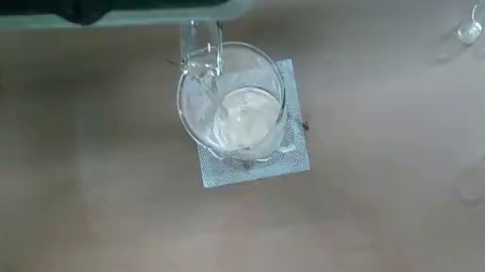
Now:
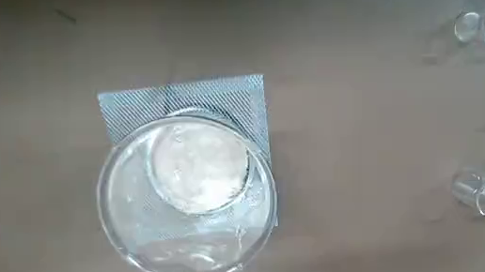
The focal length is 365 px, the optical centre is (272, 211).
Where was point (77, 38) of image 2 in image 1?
[176, 75]
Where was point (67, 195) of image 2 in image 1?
[162, 186]
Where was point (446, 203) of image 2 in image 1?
[481, 182]
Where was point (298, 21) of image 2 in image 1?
[327, 44]
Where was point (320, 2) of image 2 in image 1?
[342, 30]
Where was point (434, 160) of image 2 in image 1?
[461, 143]
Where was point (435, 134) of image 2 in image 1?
[457, 120]
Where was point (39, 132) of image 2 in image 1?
[147, 140]
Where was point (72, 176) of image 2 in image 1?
[166, 171]
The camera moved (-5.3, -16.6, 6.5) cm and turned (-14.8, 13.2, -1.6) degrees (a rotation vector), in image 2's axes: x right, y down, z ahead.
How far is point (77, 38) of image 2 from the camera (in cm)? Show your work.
Match in image 1: (176, 75)
Lens distortion: small
With the camera's turn undone = (176, 75) rotated by (14.8, -13.2, 1.6) degrees = (60, -75)
Disparity in y = -75 - 38 = -113 px
Pixels from centre = -75 - 211 = -286 px
Depth = (focal length * move down - pixels from centre * move ahead) / disparity = (365 * (-16.6) - (-286) * 6.5) / (-113) = (-6059 - (-1859)) / (-113) = -4200 / (-113) = 37.2 cm
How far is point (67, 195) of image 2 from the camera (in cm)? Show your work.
Match in image 1: (162, 186)
Lens distortion: small
With the camera's turn undone = (162, 186) rotated by (14.8, -13.2, 1.6) degrees = (53, 73)
Disparity in y = 73 - 195 = -122 px
Pixels from centre = 73 - 211 = -138 px
Depth = (focal length * move down - pixels from centre * move ahead) / disparity = (365 * (-16.6) - (-138) * 6.5) / (-122) = (-6059 - (-897)) / (-122) = -5162 / (-122) = 42.3 cm
